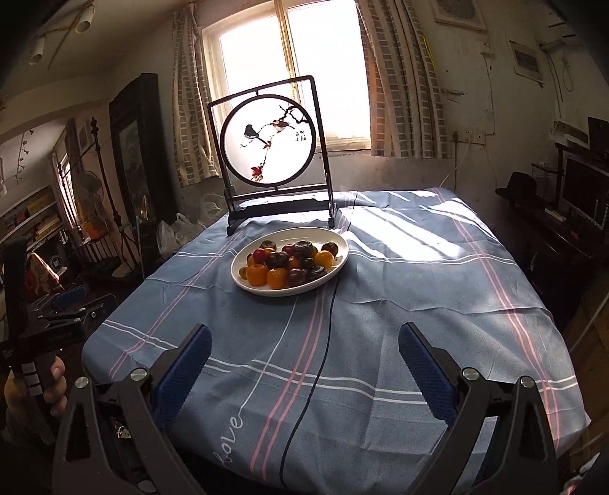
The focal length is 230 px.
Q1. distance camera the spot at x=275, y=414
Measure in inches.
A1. 8.8 in

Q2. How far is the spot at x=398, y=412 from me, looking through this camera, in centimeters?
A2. 20.3 cm

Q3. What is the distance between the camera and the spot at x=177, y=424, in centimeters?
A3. 20.4 cm

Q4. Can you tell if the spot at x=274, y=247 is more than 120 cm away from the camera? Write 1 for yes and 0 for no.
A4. 0

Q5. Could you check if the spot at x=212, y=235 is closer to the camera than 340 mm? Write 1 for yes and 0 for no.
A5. 0

